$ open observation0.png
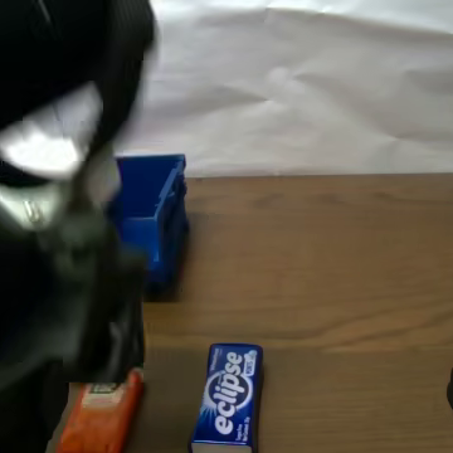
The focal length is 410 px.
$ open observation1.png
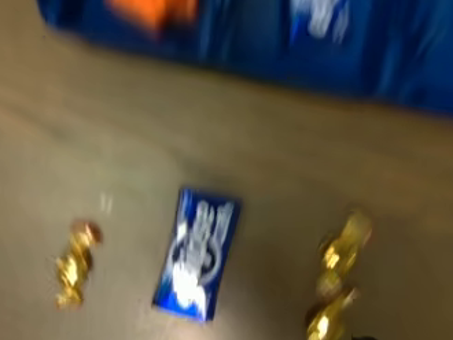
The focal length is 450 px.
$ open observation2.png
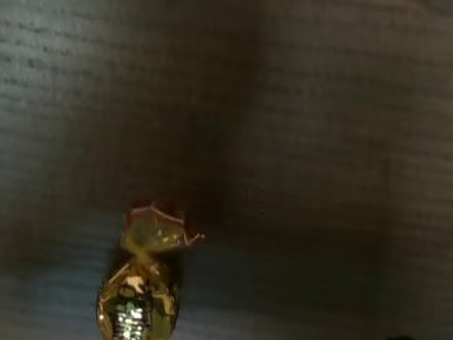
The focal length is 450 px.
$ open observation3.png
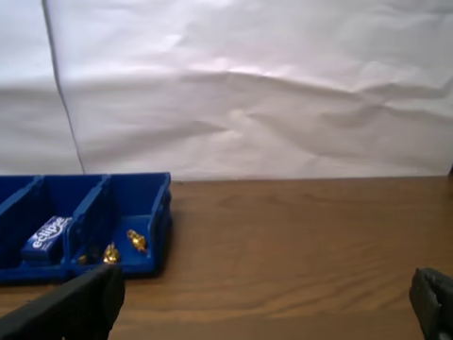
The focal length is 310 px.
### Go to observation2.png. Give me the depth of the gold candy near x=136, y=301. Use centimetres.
around 10.9cm

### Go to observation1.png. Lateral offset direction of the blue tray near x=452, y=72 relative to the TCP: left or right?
right

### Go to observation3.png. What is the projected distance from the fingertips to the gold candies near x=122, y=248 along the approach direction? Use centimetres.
around 26.8cm

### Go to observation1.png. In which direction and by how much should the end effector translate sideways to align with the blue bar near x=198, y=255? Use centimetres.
right: 1.1cm

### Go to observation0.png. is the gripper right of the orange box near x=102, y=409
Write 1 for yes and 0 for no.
1

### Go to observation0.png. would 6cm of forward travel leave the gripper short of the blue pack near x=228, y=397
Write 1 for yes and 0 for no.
1

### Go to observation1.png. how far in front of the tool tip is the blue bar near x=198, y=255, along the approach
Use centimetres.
around 14.3cm

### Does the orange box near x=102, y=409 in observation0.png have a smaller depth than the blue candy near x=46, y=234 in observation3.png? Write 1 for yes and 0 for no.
1

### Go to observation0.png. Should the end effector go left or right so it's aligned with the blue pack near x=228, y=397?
left

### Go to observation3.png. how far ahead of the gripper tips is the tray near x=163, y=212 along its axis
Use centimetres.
around 29.0cm

